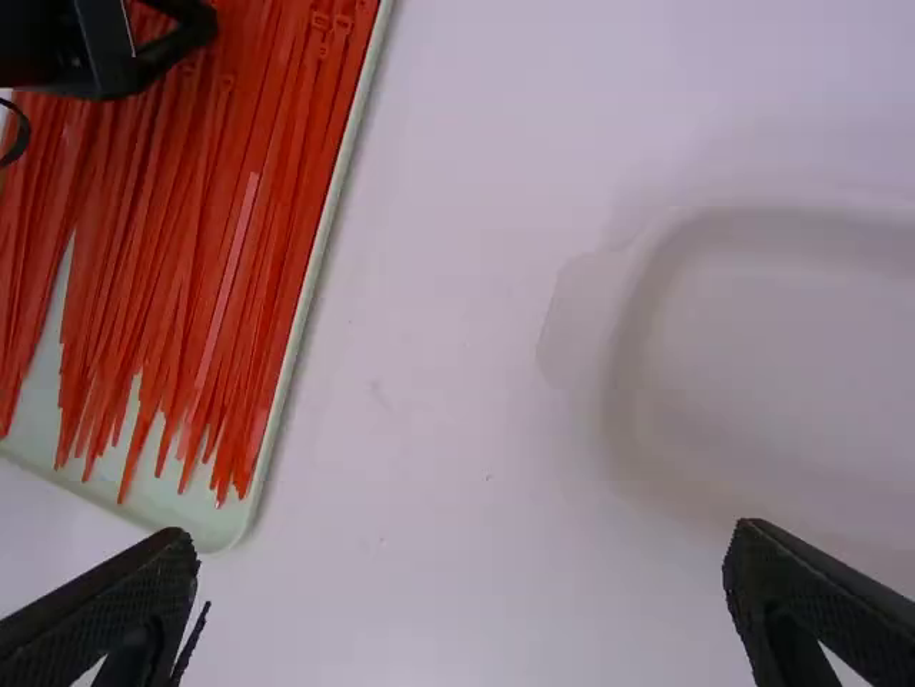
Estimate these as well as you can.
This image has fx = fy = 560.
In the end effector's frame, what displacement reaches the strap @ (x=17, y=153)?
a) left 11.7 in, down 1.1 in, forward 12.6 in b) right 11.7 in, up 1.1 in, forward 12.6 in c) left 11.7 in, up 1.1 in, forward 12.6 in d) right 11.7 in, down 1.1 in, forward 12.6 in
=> c)
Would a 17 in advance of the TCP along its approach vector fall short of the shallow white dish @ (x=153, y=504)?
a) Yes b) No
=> b)
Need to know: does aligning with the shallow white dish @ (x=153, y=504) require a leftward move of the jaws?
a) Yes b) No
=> a)
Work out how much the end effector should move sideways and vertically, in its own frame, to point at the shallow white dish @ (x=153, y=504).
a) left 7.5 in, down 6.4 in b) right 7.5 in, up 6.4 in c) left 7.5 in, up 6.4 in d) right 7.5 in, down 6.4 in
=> a)
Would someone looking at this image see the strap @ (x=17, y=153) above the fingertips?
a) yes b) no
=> a)
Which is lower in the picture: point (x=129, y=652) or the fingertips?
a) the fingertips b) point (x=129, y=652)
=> b)
